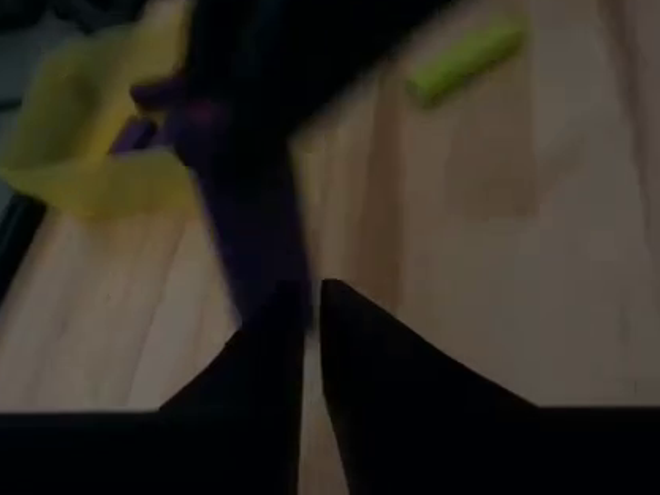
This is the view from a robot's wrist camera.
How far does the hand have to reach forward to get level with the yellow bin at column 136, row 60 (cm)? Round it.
31cm
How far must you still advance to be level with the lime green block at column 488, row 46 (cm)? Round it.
23cm
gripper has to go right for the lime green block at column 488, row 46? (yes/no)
yes
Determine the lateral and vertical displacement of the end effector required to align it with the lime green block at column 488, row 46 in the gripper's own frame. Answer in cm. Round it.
right: 13cm and up: 5cm
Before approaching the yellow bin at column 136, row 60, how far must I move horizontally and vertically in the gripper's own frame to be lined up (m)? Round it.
left: 0.11m and up: 0.03m
